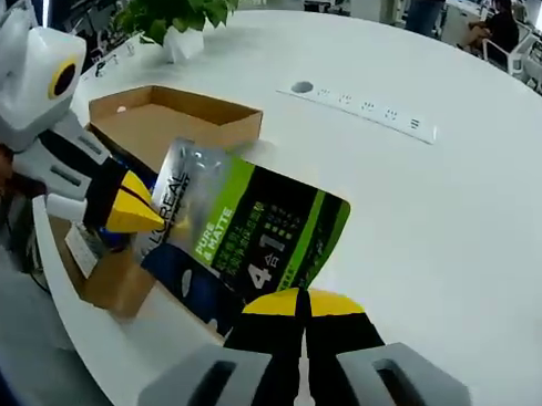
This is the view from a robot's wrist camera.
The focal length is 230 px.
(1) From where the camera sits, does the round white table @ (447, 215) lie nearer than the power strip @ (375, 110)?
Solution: yes
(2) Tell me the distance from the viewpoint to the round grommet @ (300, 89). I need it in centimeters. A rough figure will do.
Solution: around 39 centimeters
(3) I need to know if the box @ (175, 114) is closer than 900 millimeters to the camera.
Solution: yes
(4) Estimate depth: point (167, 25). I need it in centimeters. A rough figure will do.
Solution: around 44 centimeters
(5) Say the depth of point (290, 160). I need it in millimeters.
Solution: around 303 millimeters
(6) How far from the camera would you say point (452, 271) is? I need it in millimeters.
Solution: around 189 millimeters
